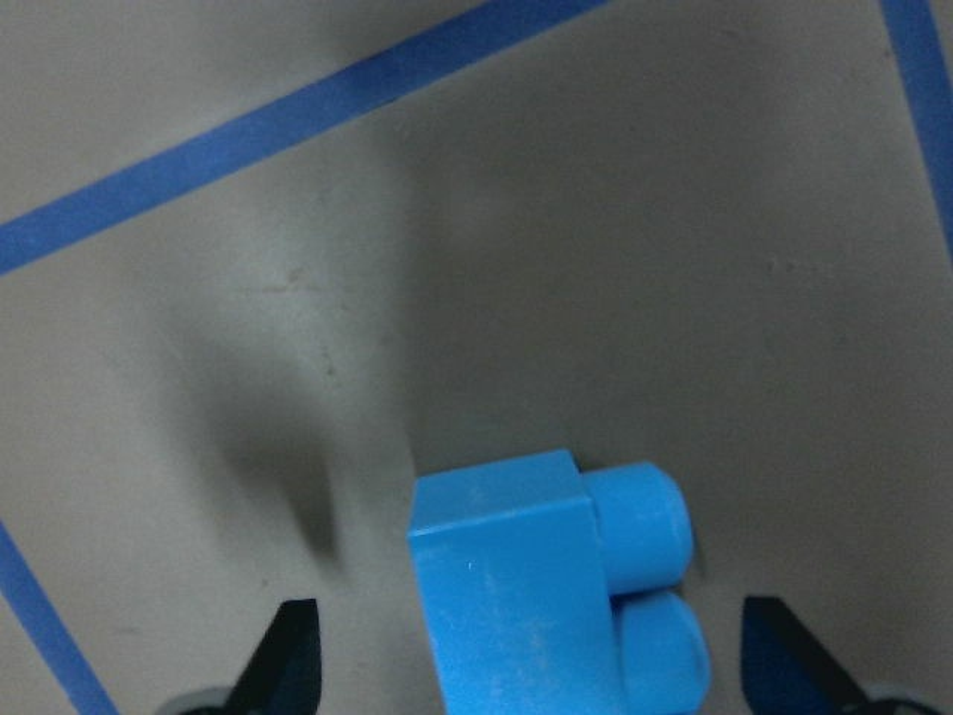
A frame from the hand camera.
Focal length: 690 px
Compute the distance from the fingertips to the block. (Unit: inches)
1.0 in
